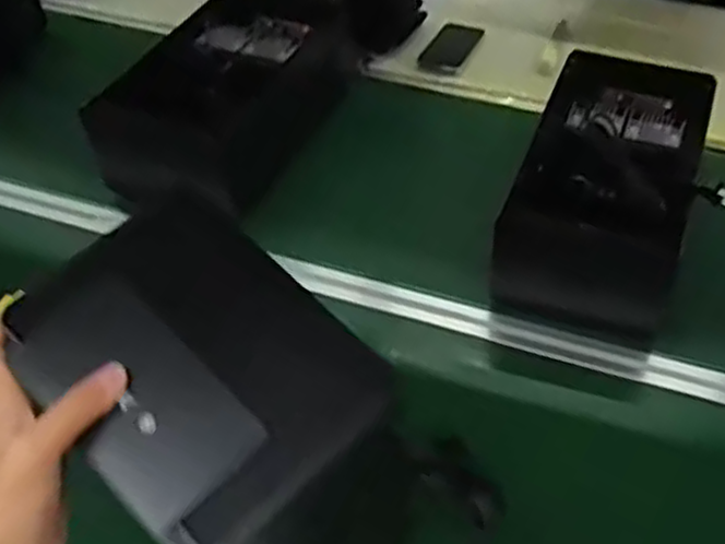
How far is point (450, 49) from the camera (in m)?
1.277
